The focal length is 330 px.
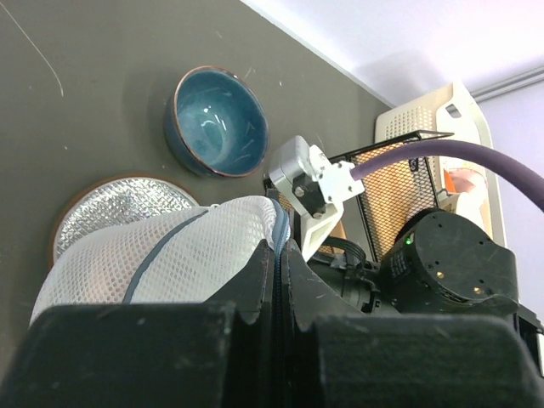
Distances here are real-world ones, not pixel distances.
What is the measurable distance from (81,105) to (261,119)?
0.214m

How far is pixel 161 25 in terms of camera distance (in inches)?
17.35

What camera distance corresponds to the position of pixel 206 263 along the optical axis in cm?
17.7

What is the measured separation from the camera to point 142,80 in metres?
0.407

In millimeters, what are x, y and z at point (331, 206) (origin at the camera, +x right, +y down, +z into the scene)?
(33, 1, 202)

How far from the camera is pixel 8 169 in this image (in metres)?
0.299

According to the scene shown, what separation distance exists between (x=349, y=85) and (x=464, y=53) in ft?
0.903

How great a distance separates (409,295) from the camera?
0.660 feet

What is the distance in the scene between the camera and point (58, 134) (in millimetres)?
332

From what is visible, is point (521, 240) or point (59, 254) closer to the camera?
point (59, 254)

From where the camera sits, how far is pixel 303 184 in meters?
0.195

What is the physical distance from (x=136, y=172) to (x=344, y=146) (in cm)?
46.4

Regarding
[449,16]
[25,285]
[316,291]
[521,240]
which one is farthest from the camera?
[521,240]

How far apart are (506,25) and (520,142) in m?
0.301

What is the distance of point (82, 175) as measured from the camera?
34.1 cm

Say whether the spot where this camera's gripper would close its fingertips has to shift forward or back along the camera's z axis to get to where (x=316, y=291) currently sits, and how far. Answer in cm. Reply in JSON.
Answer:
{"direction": "back", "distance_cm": 6.2}

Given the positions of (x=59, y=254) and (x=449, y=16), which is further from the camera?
(x=449, y=16)

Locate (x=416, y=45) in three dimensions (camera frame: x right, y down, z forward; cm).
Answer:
(31.1, -35.4, 73.1)

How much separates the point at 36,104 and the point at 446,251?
0.382 meters

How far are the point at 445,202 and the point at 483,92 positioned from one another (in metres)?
0.653

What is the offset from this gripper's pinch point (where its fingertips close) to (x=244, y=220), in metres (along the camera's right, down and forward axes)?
(-0.018, -0.011, 0.025)

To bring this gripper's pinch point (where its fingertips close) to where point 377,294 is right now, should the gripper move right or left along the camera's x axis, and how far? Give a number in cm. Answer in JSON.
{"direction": "right", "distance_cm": 7.0}

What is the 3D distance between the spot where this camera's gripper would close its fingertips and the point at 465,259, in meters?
0.114

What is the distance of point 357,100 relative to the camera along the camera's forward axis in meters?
0.793

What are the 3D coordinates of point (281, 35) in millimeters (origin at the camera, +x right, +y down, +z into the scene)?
(10, -321, 626)

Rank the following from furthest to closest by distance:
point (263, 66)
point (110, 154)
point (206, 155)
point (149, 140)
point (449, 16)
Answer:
point (449, 16) > point (263, 66) > point (206, 155) > point (149, 140) > point (110, 154)

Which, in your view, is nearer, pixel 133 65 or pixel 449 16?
pixel 133 65
